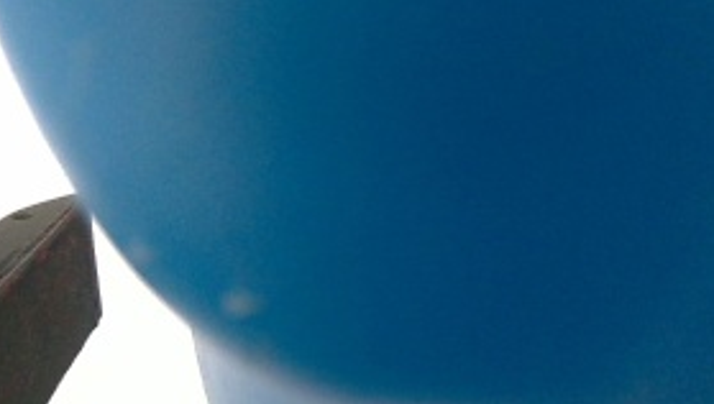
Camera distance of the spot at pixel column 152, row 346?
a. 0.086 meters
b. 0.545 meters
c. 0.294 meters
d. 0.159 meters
d.

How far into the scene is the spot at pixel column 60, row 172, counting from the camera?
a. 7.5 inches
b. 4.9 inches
a.

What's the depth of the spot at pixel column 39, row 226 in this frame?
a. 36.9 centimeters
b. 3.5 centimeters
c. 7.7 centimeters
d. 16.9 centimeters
c.

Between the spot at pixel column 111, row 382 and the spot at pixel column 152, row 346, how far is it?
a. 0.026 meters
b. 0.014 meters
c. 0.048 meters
b.

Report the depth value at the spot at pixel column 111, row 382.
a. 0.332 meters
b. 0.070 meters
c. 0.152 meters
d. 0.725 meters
c.

